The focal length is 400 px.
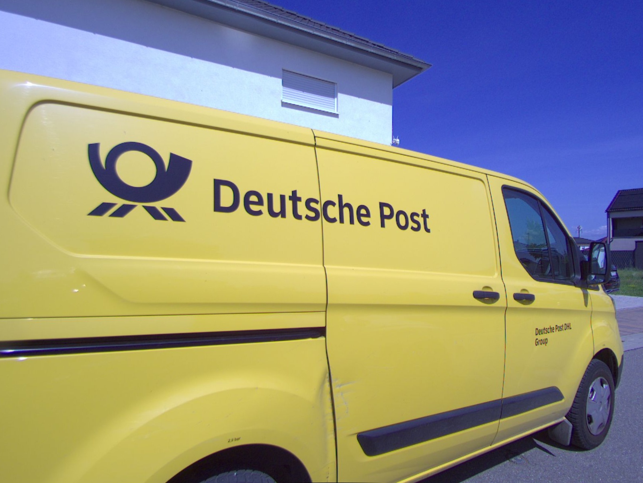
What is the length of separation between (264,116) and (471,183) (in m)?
1.40

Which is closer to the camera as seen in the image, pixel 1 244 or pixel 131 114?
pixel 1 244

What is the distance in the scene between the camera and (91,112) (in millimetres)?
1663

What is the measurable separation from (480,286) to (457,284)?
0.21 metres

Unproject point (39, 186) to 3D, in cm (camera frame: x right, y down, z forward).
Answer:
(-93, -18, 135)

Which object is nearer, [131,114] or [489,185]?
[131,114]

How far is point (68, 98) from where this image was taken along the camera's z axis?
1.53 meters

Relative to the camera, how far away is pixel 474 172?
7.68 ft

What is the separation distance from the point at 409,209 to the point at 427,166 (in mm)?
315

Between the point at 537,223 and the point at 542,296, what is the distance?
481 mm

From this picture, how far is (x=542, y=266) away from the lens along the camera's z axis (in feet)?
9.66

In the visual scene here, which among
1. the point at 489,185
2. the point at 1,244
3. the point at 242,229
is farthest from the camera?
the point at 489,185

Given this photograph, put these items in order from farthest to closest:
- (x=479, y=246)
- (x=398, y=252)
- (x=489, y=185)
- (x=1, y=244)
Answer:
1. (x=489, y=185)
2. (x=479, y=246)
3. (x=398, y=252)
4. (x=1, y=244)

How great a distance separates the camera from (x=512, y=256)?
2.39 metres

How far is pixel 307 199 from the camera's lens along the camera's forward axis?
149 centimetres

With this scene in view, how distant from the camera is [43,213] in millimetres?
1323

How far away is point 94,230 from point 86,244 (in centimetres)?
5

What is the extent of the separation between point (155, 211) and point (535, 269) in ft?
8.75

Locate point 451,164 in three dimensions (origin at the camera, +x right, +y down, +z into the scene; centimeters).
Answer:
(75, -43, 226)

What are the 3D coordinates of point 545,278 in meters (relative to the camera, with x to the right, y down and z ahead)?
(1.49, 0.24, 2.58)

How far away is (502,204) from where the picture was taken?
2.36 m

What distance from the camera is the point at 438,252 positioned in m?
2.07

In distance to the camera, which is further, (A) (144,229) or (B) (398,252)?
(B) (398,252)
